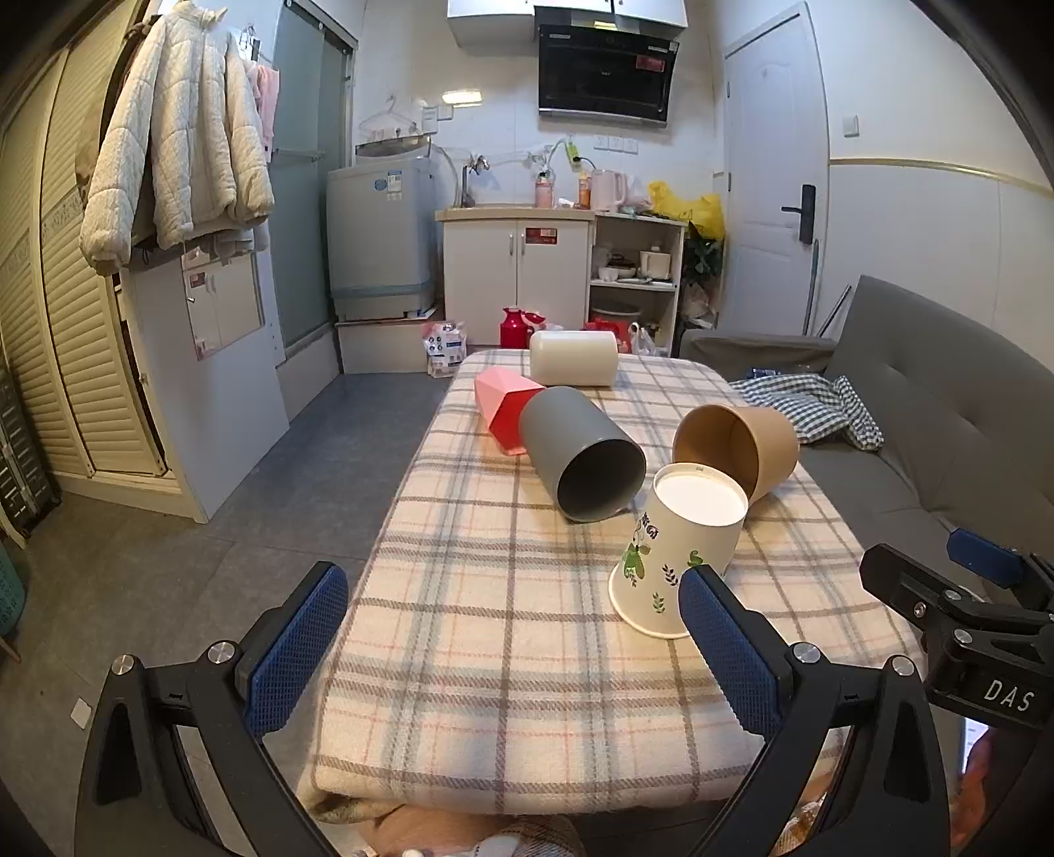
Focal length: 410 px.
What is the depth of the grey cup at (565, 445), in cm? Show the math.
Physical span ≈ 11.1 cm
Endpoints: (524, 406), (627, 504)
Span in the image = √((627 − 524)² + (504 − 406)²) = 142 px
Depth = focal length × physical span ÷ span in the image = 410 × 11.1 ÷ 142 = 32.0 cm
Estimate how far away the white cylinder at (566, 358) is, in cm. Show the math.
Physical span ≈ 10.5 cm
Endpoints: (530, 358), (617, 358)
Span in the image = 617 − 530 = 87 px
Depth = focal length × physical span ÷ span in the image = 410 × 10.5 ÷ 87 = 49.5 cm
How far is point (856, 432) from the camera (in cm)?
77.2
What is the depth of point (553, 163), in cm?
183.0
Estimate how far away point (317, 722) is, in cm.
15.3
